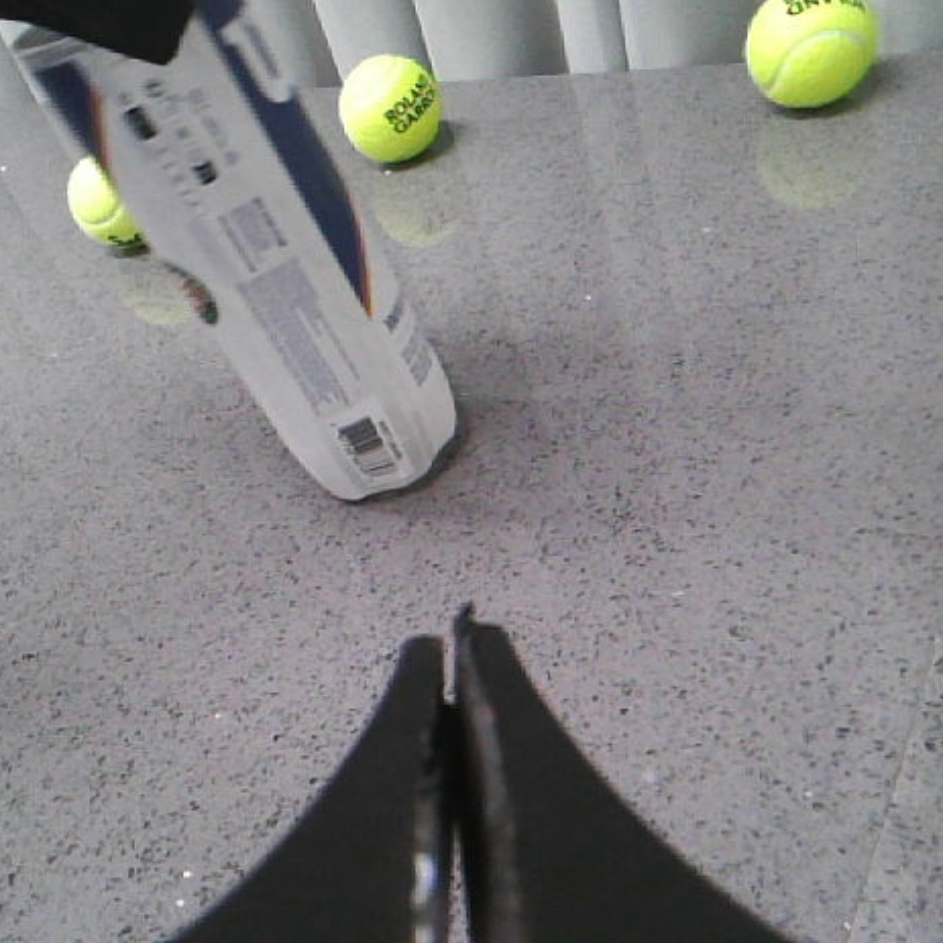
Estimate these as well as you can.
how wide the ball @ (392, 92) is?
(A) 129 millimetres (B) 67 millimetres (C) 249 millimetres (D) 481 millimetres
(B)
